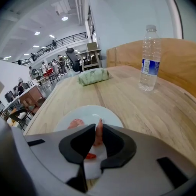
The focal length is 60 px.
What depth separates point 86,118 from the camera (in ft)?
0.474

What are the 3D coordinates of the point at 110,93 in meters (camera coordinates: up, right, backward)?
(0.018, 0.049, -0.215)

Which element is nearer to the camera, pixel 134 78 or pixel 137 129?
pixel 137 129

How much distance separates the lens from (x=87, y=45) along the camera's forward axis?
1752mm

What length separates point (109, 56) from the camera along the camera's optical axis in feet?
3.424

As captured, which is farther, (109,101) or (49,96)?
(49,96)

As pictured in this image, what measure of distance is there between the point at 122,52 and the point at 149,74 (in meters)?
0.751

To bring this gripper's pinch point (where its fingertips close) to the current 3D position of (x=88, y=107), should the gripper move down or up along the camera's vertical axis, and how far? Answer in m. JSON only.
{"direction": "up", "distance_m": 0.022}

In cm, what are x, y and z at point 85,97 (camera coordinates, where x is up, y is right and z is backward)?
(0.4, -5.1, -22.8)

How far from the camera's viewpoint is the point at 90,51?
3.453ft

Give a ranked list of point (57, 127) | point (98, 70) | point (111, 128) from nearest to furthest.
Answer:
point (111, 128)
point (57, 127)
point (98, 70)

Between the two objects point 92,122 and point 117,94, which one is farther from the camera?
point 117,94

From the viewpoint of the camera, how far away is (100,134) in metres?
0.097

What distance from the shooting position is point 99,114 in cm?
14.4

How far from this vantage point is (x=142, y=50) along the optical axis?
13.35 inches

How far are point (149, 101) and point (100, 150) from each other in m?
0.189

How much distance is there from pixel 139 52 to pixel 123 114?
0.620 meters

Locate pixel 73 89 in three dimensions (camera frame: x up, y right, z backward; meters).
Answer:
(0.048, -0.138, -0.309)

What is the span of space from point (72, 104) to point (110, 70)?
19.04 inches

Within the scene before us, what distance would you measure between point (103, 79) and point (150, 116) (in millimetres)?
273

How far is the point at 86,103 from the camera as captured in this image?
19.5 centimetres

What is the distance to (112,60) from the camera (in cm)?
95.7

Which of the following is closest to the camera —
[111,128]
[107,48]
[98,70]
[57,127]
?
[111,128]

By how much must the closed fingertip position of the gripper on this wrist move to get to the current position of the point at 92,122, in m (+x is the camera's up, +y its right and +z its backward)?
(-0.009, -0.012, -0.026)

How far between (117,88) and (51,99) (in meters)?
0.333

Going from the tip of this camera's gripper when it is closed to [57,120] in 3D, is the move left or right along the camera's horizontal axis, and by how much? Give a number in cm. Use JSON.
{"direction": "left", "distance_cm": 12.4}

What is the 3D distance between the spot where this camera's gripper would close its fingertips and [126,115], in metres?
0.075
